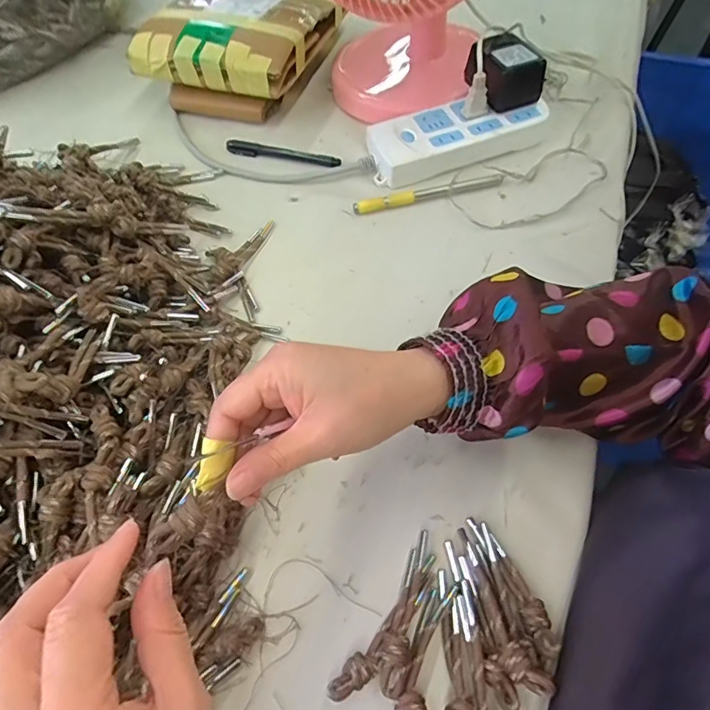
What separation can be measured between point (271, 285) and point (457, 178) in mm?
215

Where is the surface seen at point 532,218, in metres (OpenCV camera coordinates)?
(0.163, -0.126, 0.434)

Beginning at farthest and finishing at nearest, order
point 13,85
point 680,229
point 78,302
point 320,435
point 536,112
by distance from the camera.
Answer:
point 680,229
point 13,85
point 536,112
point 78,302
point 320,435

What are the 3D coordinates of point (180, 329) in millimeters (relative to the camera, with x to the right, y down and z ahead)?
(-142, -20, 383)

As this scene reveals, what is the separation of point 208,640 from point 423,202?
0.398 meters

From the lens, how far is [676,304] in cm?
29.8

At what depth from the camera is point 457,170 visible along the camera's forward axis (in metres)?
0.470

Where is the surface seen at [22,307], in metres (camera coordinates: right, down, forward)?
(-0.219, -0.031, 0.311)

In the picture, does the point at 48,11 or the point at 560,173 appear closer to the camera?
the point at 560,173

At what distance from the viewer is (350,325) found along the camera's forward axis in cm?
41.2

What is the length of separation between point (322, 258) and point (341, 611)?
0.294 metres

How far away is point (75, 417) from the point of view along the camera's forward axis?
0.311 m

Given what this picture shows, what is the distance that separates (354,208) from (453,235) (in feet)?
0.331

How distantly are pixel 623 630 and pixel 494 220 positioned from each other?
0.336 meters

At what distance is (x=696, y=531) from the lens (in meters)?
0.250

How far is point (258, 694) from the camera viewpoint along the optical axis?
0.271 metres

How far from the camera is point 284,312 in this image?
1.357 feet

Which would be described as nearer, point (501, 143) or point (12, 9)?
point (501, 143)

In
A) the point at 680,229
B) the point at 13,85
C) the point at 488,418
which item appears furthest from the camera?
the point at 680,229

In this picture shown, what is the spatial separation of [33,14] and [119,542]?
0.706 meters

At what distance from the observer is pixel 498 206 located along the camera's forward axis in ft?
1.494

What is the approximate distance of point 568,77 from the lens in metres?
0.525

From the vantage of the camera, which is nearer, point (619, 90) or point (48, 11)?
point (619, 90)
